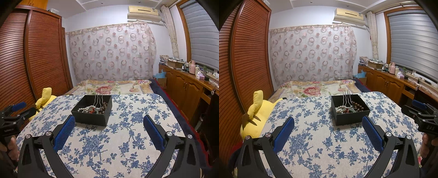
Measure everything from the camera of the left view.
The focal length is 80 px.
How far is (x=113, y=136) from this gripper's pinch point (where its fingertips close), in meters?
0.146

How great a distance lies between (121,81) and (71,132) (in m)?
1.319

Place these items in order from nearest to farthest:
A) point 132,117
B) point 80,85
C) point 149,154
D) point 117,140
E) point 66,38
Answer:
point 149,154
point 117,140
point 132,117
point 80,85
point 66,38

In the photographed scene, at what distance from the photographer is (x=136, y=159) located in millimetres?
154

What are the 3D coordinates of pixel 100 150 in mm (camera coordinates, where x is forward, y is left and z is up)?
(193, 22, -161)

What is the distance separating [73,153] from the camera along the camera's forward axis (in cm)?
17.9

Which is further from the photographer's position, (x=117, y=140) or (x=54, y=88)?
(x=54, y=88)

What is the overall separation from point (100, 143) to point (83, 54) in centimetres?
227.8

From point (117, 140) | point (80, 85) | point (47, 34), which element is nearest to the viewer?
point (117, 140)

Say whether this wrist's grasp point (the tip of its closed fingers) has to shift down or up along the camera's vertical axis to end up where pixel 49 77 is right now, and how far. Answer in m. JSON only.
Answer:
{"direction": "up", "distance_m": 0.248}

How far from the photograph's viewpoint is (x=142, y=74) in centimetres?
207.8

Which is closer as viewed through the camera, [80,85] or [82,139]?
[82,139]

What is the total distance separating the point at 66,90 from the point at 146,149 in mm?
1462

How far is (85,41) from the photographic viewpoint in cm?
188.7

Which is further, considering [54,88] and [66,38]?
[66,38]

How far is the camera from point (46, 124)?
0.285 m

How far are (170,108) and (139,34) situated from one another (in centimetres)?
189.3

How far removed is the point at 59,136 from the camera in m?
0.065

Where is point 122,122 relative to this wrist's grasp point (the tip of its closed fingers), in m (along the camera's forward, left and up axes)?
(0.156, -0.047, -0.070)

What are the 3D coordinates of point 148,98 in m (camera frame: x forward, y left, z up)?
(0.406, -0.204, -0.032)

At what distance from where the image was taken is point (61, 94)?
4.002 feet

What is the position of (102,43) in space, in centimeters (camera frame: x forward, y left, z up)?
(188.6, 17.4, 125.4)

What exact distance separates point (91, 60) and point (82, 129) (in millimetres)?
2109

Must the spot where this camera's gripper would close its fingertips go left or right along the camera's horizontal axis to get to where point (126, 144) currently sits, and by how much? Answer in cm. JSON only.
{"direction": "right", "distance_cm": 4.7}

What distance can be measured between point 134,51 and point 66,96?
193.9cm

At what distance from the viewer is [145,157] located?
0.153m

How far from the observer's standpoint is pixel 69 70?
2.102 metres
